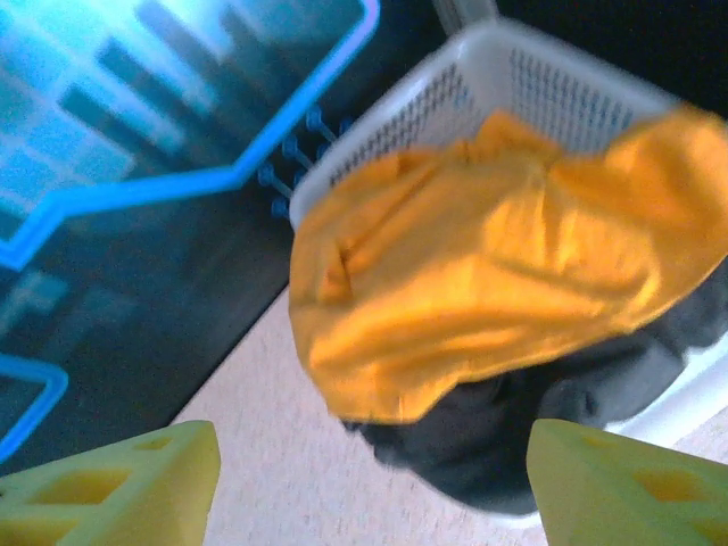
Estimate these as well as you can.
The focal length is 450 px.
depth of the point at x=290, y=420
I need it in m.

Maybe 0.47 m.

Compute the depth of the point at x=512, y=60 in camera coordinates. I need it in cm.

Close to 40 cm.

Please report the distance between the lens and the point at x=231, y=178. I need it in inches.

It's roughly 17 in from the lens.

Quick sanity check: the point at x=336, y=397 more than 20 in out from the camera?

no

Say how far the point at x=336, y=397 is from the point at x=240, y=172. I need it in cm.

Best guess: 25 cm.

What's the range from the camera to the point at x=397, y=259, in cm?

About 30 cm.

